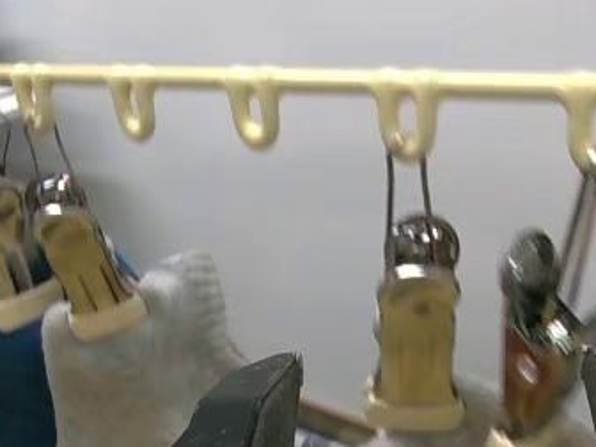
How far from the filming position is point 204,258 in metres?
0.249

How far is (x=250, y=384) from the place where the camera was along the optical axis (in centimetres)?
8.9

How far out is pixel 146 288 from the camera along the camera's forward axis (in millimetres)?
235

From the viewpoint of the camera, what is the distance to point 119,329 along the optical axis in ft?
0.743

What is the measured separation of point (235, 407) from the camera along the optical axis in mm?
82

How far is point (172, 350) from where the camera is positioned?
0.744ft

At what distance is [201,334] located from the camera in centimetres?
23.5

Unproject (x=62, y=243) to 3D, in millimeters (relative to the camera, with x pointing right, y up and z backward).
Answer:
(-68, -7, -213)

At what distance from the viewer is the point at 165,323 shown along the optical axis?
23.1 cm

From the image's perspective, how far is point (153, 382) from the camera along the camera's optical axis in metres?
0.220
